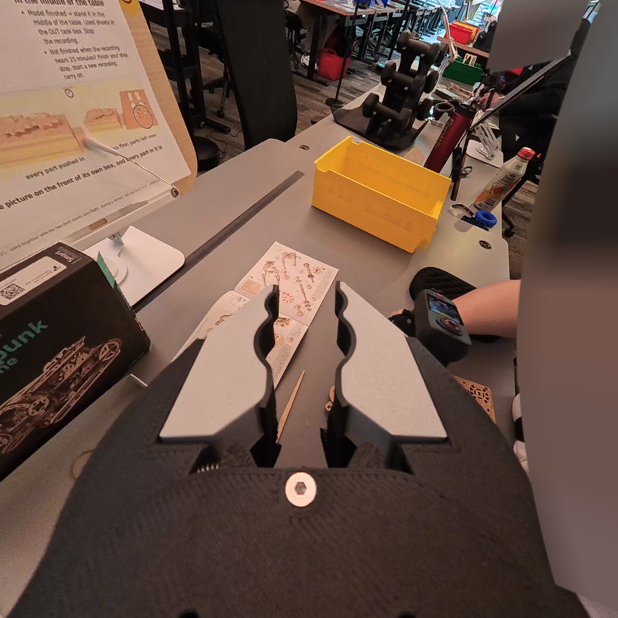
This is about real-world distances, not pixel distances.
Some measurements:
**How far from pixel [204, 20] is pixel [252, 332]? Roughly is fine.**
Around 331 centimetres, point to point.

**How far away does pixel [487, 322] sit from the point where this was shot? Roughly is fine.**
About 42 centimetres from the camera.

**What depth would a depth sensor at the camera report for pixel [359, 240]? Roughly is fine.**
59 centimetres, roughly.

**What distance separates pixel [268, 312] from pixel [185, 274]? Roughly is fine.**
Straight line: 39 centimetres.

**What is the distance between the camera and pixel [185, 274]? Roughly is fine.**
That's 44 centimetres.

